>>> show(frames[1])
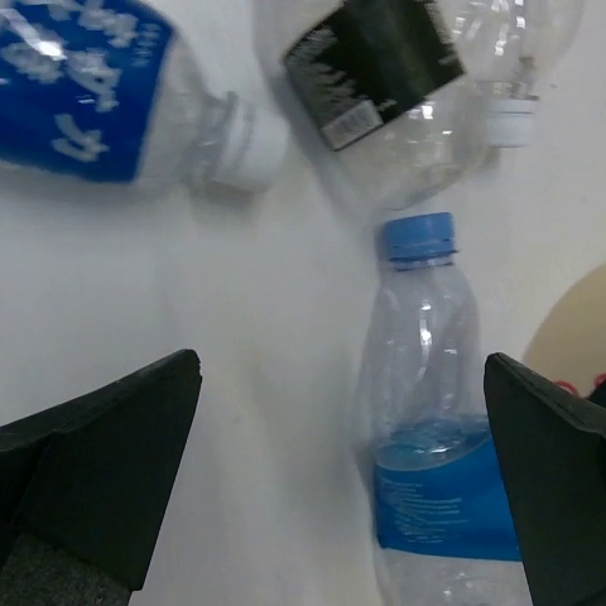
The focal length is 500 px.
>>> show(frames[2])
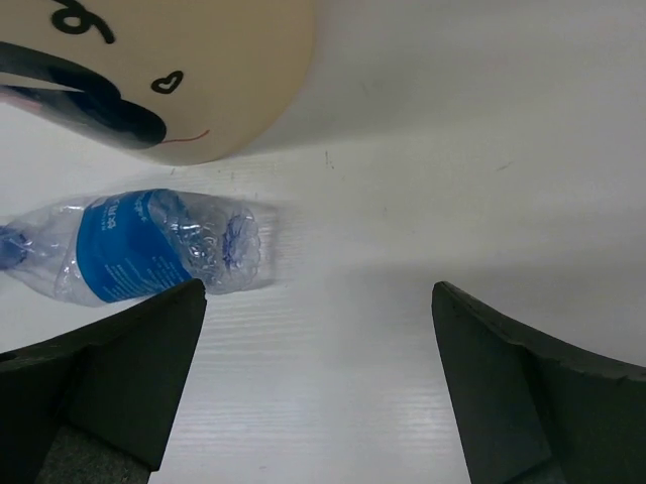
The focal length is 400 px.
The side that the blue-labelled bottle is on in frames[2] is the left.
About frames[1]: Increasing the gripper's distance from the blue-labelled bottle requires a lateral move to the left.
